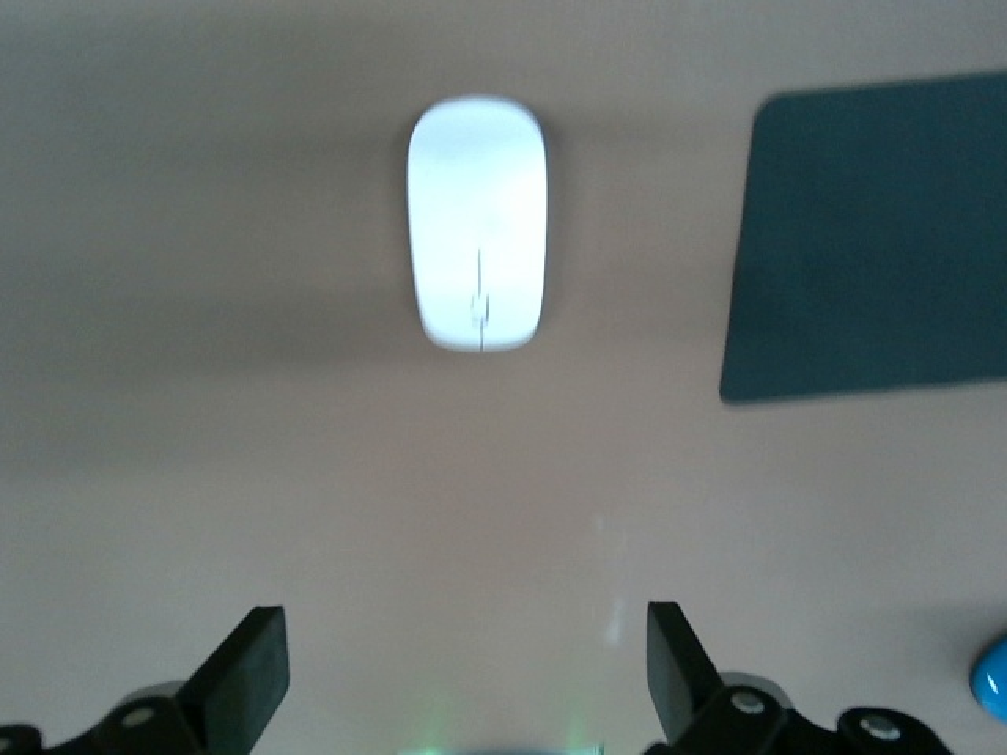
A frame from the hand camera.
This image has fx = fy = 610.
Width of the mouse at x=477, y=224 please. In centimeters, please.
Approximately 6 cm.
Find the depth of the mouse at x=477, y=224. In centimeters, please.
Somewhere near 27 cm.
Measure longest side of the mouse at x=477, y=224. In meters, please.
Maybe 0.12 m.
